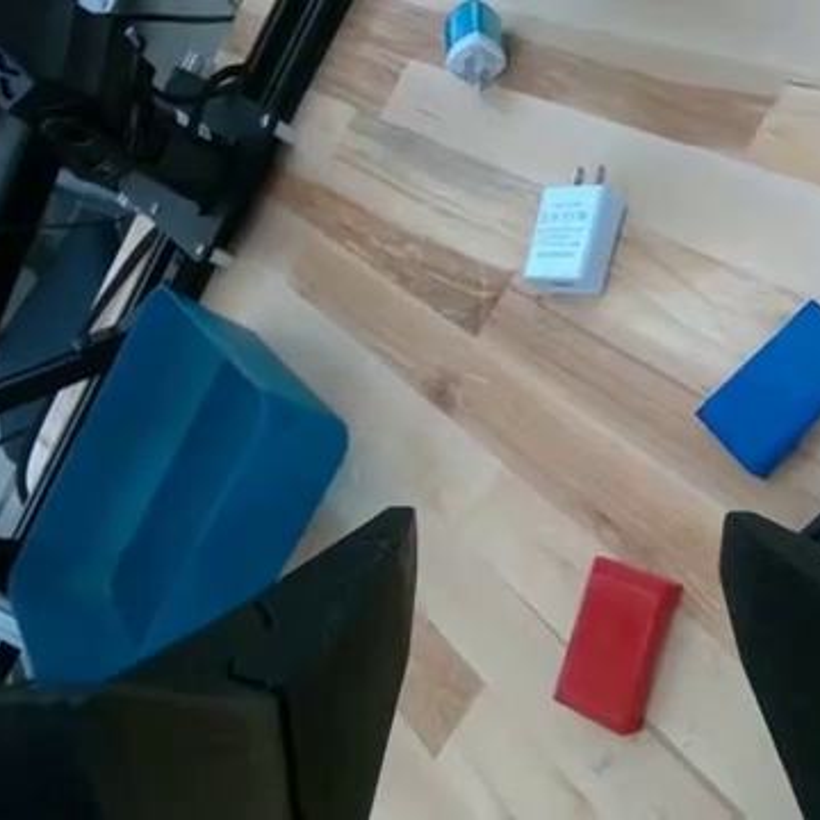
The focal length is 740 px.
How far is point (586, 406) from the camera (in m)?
0.348
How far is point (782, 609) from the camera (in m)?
0.086
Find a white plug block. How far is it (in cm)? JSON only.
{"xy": [579, 219], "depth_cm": 34.7}
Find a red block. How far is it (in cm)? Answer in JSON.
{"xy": [629, 602], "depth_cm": 29.4}
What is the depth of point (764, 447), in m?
0.276
